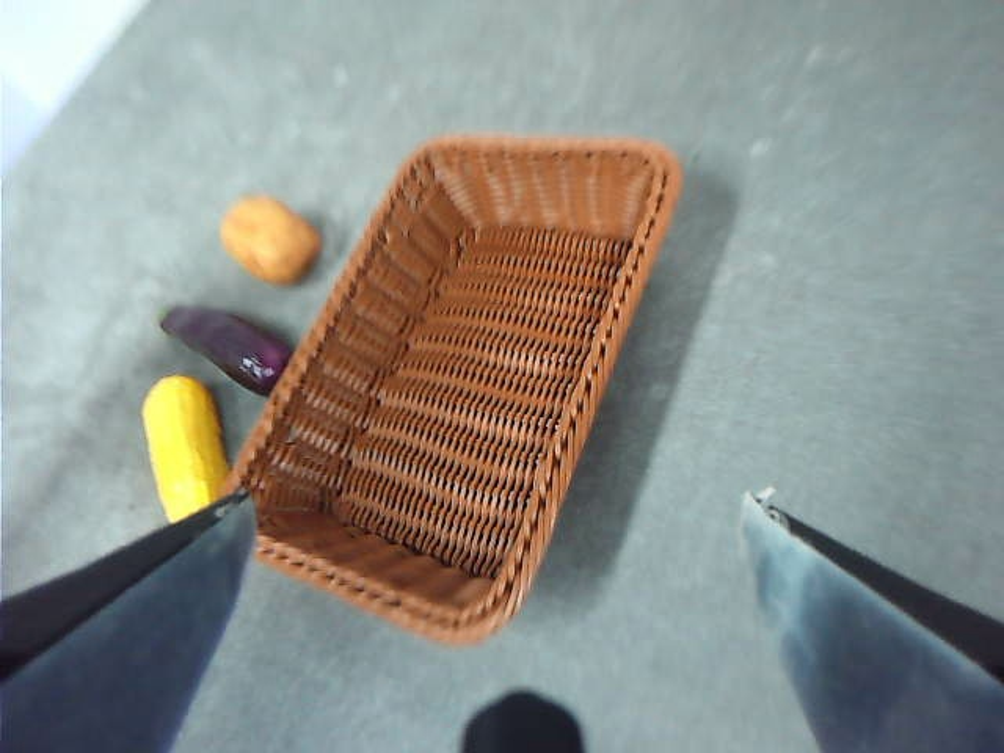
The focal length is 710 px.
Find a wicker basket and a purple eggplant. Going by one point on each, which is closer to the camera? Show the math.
Wicker basket: at (413, 447), depth ≈ 42.7 cm
Purple eggplant: at (253, 356), depth ≈ 48.2 cm
Depths: 42.7 < 48.2
Closer to the camera: wicker basket
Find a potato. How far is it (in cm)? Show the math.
Location: (262, 234)
Edges: (232, 207), (306, 271)
Apparent size = √((306 - 232)² + (271 - 207)²) = 98 px
Actual size ≈ 7.3 cm
Distance from the camera = focal length · actual size / apparent size = 710 · 7.3 / 98 = 52.9 cm
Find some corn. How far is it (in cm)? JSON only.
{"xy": [179, 408], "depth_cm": 48.2}
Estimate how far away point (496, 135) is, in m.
0.550
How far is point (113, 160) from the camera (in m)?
0.734
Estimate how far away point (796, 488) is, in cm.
35.0
